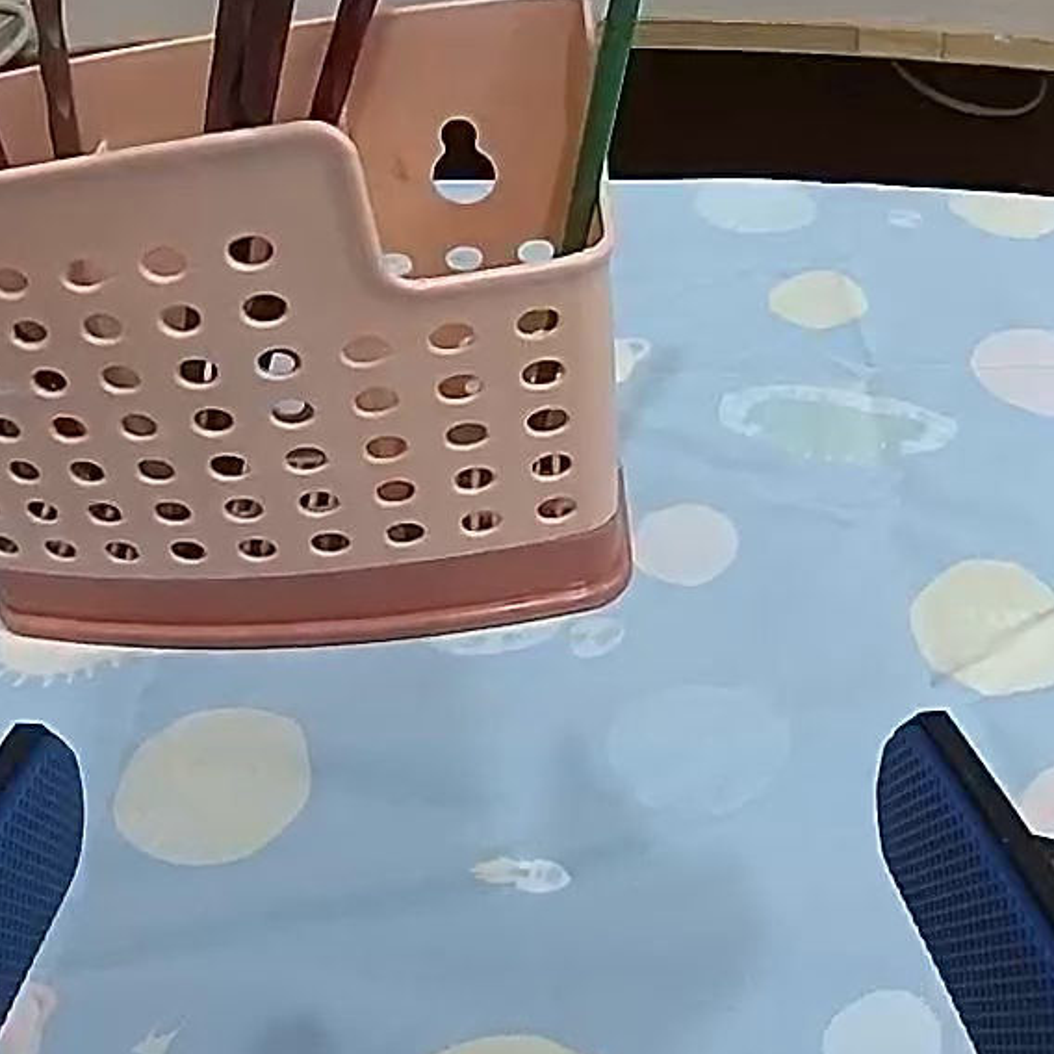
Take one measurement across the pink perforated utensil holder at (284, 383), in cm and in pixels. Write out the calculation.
Actual size ≈ 15.8 cm
Edge pixels: (191, 40), (260, 643)
Size in pixels = √((260 − 191)² + (643 − 40)²) = 607 px
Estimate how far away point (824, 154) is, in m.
0.61
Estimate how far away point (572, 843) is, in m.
0.25
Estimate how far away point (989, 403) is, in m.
0.34
